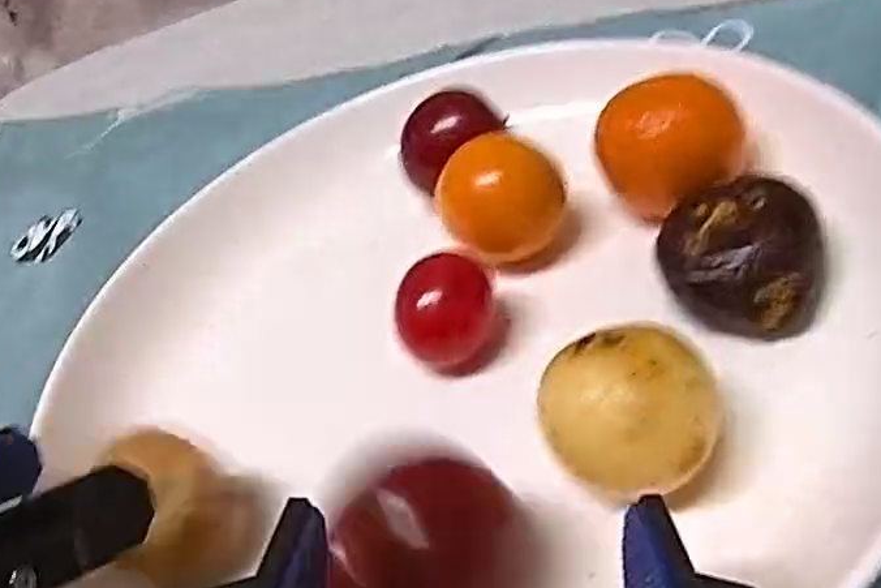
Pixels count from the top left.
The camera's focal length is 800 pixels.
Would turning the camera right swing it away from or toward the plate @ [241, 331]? away from
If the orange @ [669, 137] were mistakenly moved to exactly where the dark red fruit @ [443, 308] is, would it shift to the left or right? left
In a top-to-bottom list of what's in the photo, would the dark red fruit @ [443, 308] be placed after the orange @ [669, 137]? yes
